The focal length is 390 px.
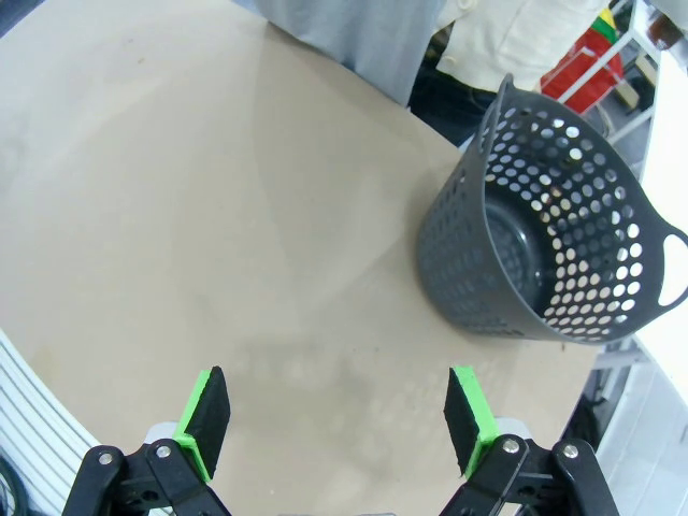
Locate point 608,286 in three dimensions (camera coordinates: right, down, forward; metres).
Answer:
(0.298, 0.020, 0.368)

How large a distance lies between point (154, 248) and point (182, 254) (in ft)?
0.115

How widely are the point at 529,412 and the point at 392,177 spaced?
1.174 ft

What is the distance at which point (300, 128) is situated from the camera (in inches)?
18.94

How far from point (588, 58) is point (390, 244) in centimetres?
179.9

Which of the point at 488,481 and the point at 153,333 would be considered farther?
the point at 153,333

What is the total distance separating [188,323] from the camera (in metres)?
0.401

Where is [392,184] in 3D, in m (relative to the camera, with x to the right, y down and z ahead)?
(0.062, -0.107, 0.486)

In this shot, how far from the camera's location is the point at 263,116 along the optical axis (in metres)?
0.476

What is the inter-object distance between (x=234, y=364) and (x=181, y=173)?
0.237 metres

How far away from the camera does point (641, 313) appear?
30.7 cm

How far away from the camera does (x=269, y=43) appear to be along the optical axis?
1.668ft

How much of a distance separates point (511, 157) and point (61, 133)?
0.595m

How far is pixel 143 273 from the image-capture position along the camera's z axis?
402mm

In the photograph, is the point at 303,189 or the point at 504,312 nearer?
the point at 504,312

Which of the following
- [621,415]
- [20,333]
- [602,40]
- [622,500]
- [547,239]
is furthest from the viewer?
[602,40]

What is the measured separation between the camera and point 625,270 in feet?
1.160

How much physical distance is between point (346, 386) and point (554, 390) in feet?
0.961

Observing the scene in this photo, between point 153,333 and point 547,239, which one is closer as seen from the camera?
point 153,333

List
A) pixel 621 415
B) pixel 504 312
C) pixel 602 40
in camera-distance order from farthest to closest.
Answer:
pixel 602 40
pixel 621 415
pixel 504 312

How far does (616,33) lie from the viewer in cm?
155.0

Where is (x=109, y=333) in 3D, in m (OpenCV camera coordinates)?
(-0.264, 0.073, 0.379)

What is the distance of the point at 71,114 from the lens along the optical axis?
426 mm
